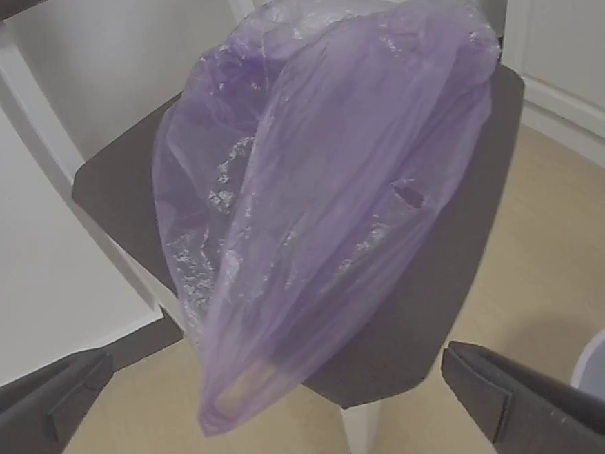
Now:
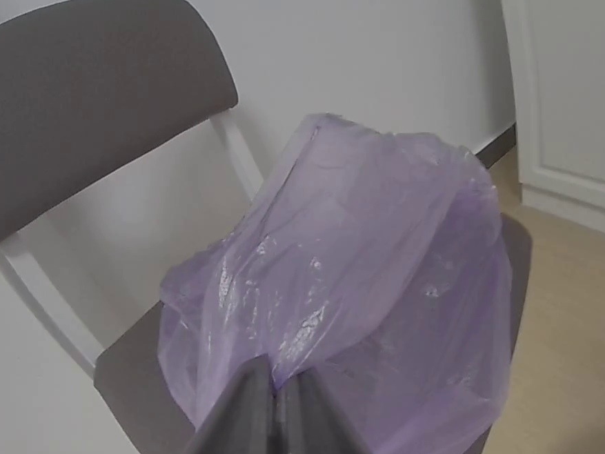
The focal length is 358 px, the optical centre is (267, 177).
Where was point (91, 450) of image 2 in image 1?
[60, 290]
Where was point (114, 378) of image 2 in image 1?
[96, 183]
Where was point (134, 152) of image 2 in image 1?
out of view
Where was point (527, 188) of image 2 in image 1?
hidden
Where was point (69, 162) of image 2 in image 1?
out of view
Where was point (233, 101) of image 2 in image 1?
out of view
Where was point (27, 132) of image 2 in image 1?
out of view
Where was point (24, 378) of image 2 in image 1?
out of view
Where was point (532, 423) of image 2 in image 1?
[490, 299]
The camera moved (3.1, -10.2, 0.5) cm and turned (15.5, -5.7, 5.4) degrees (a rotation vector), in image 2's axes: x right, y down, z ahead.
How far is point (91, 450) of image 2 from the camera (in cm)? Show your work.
Match in image 1: (60, 290)
Lens distortion: too large to triangulate
Depth ≈ 43.5 cm
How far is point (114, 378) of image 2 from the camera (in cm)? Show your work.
Match in image 1: (96, 183)
Lens distortion: too large to triangulate
Depth ≈ 33.3 cm
